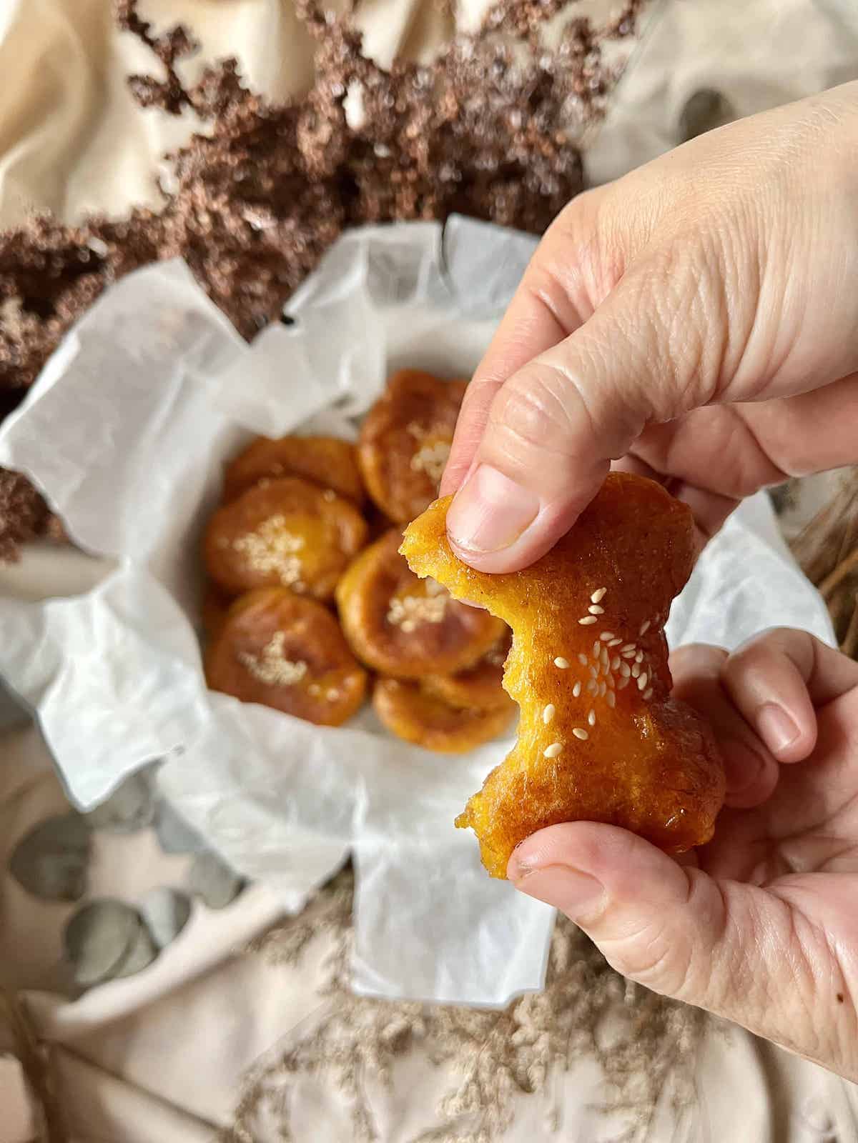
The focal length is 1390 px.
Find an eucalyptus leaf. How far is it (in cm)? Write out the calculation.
Pixel: (54, 859)
Edges: (36, 896), (76, 814)
Apparent size = √((76 − 36)² + (896 − 814)²) = 91 px
Actual size ≈ 2.8 cm
Distance from the camera = focal length × actual size ÷ apparent size = 1390 × 2.8 ÷ 91 = 42.8 cm
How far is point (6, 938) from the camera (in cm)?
42.1
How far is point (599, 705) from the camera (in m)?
0.275
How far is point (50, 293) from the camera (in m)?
0.415
